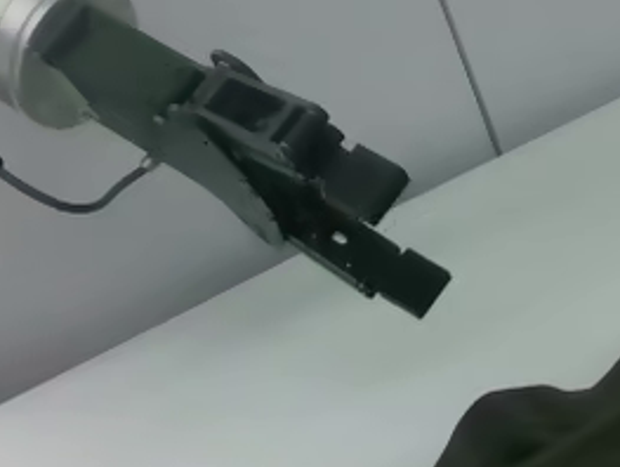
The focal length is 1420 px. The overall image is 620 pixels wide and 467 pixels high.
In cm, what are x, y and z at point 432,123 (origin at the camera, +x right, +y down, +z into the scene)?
(7.6, -6.8, 88.5)

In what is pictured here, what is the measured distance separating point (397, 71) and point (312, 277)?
14.1 centimetres

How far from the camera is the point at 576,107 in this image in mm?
903

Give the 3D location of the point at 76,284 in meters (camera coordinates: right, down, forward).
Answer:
(-0.140, 0.030, 0.867)

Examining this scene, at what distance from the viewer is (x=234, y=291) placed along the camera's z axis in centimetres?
85.9

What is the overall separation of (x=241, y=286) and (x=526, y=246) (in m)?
0.196

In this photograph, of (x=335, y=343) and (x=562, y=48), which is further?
(x=562, y=48)

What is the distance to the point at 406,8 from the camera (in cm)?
86.0

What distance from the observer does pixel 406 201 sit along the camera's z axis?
886 millimetres

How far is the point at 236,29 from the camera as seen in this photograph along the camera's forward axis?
84.1 cm

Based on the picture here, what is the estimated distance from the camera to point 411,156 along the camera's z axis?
2.918ft

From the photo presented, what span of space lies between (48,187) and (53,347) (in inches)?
3.99

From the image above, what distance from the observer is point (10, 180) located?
2.585ft

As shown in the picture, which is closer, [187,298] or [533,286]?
[533,286]

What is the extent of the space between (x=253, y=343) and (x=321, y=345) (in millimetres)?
52

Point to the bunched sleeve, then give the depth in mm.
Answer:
(548, 442), 548 mm

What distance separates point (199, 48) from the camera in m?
0.841
